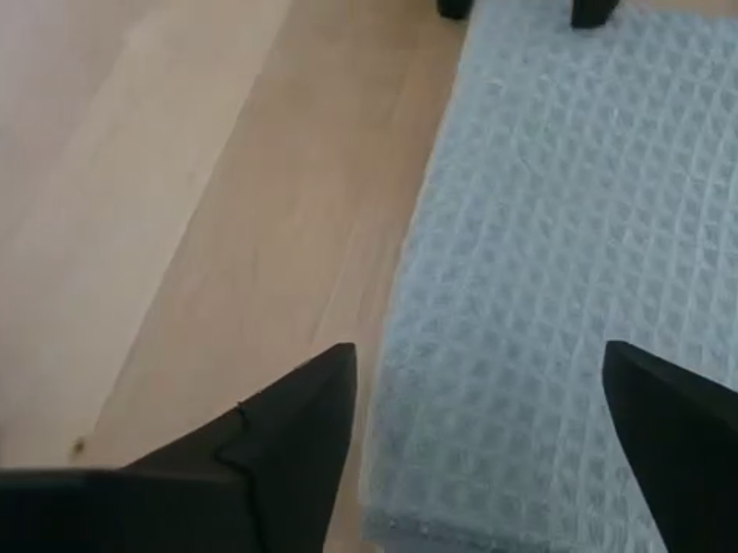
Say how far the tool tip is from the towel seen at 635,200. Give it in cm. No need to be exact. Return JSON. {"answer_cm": 7}
